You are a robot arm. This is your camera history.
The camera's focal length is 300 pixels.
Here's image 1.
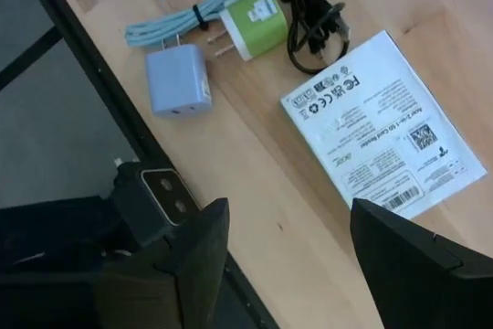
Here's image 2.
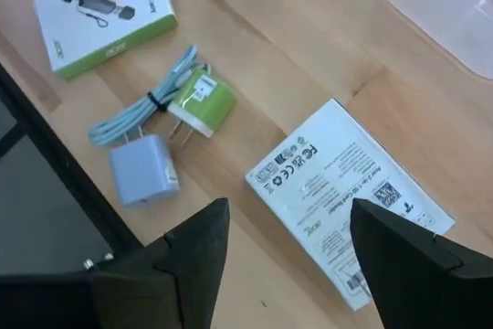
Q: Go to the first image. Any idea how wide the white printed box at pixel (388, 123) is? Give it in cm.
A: 8.4 cm
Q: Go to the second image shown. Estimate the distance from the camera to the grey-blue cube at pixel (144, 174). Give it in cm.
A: 21.2 cm
